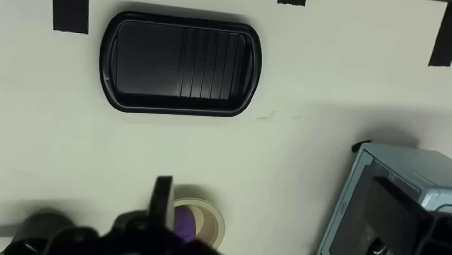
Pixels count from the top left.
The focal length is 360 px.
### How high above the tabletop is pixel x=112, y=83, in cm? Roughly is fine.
Around 2 cm.

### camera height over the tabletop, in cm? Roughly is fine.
Around 58 cm.

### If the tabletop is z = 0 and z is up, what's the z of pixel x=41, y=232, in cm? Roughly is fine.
Around 6 cm.

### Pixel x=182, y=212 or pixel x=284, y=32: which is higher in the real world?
Pixel x=182, y=212.

